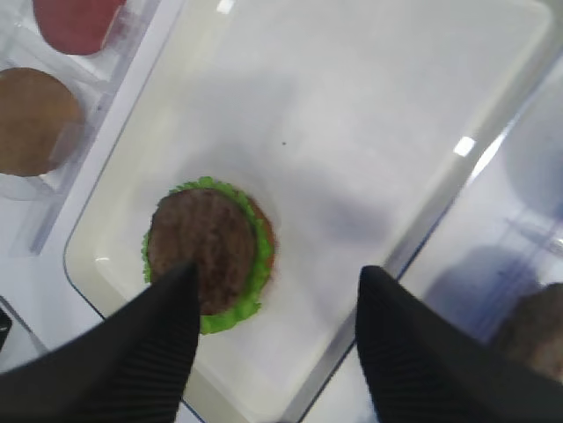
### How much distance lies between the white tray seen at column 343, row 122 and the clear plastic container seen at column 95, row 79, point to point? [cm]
25.2 cm

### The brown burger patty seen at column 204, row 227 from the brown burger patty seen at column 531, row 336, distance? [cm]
20.5 cm

